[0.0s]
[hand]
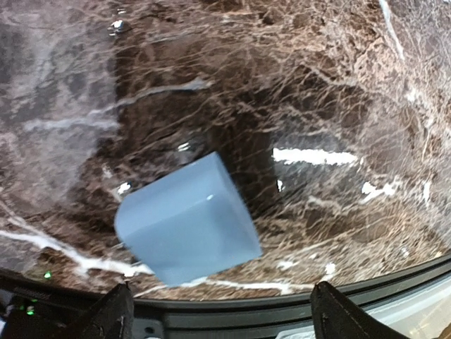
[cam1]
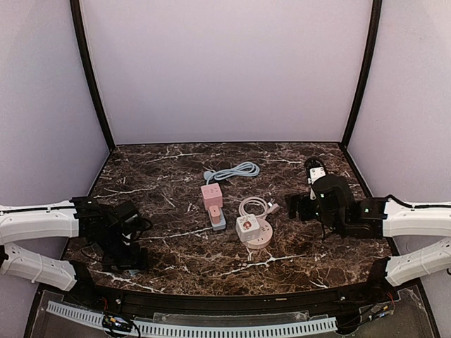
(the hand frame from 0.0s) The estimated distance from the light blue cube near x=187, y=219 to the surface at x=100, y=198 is 1.9 inches.
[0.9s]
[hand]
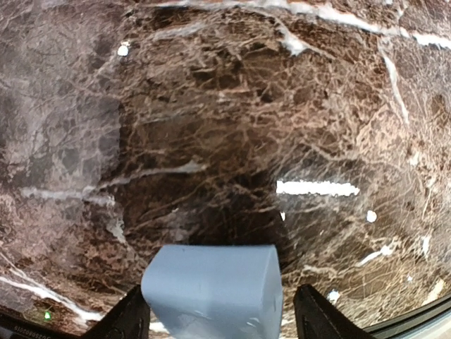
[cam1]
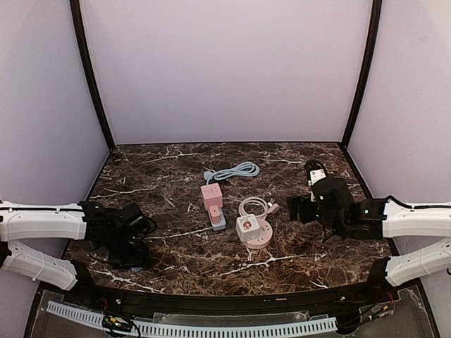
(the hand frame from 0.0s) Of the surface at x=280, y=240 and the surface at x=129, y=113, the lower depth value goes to the surface at x=129, y=113.
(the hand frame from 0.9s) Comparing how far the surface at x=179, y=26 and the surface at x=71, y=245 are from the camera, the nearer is the surface at x=179, y=26.
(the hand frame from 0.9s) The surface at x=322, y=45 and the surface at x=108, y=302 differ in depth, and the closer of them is the surface at x=322, y=45.
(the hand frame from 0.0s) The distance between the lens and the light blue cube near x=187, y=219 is 3.1 inches.
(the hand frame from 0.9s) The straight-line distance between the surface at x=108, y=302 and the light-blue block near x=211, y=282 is 2.9 inches.
